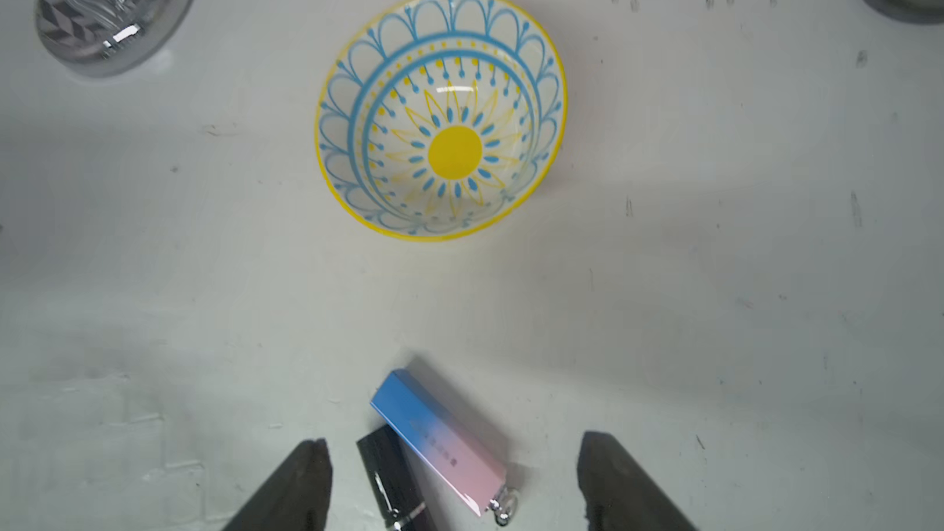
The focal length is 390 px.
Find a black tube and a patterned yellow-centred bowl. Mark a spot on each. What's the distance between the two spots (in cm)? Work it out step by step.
Black tube: at (388, 491), depth ≈ 18.5 cm
Patterned yellow-centred bowl: at (444, 114), depth ≈ 22.2 cm
Offset in the image plane ≈ 18.0 cm
Depth offset = 22.2 - 18.5 = 3.7 cm
Total distance = √(offset in the image plane² + depth offset²) = √(18.0² + 3.7²) = 18.4 cm
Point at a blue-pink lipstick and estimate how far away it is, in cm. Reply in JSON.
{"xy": [437, 442], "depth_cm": 18.4}
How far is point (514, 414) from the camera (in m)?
0.191
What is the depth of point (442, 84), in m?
0.218
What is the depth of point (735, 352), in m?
0.178
